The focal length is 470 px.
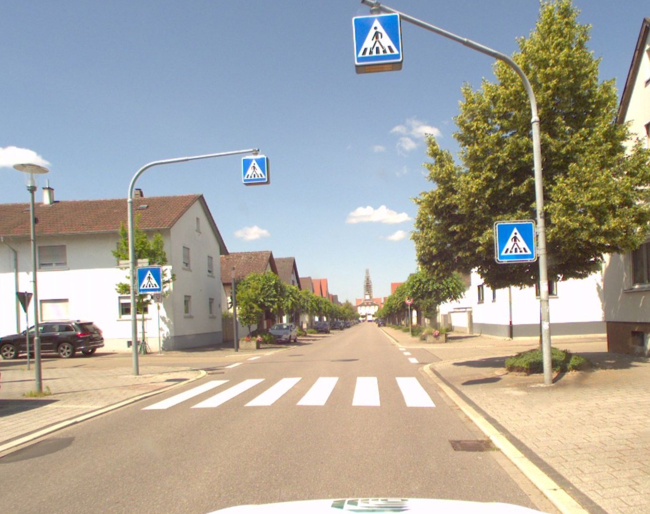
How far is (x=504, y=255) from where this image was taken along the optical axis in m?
9.39

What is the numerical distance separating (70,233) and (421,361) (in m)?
20.2

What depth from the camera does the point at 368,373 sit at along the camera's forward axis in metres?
12.8

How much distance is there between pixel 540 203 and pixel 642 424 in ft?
21.7

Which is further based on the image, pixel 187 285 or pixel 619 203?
pixel 187 285

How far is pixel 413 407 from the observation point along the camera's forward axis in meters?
7.99

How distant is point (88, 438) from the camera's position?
680cm

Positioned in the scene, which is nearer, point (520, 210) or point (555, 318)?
point (520, 210)

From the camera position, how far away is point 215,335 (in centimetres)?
3301

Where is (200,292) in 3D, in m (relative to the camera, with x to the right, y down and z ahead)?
(-7.77, 2.31, 30.83)

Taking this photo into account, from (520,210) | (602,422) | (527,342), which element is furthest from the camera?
(527,342)

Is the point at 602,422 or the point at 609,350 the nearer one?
the point at 602,422

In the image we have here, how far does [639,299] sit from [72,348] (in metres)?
23.6

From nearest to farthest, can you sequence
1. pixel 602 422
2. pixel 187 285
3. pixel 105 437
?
pixel 602 422 < pixel 105 437 < pixel 187 285

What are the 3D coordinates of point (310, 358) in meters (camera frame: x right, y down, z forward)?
(-0.56, 4.16, 19.35)

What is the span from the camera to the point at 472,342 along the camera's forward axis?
81.9ft

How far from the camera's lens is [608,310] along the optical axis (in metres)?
13.9

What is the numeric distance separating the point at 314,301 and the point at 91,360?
38.1 meters

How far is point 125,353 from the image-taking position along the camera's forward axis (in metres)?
25.4

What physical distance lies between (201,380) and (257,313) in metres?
14.8

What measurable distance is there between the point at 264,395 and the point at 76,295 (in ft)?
70.1

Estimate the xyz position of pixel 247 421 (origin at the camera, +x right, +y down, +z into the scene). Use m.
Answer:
(-1.17, 2.49, 7.13)

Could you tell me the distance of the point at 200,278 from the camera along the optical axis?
3097 cm
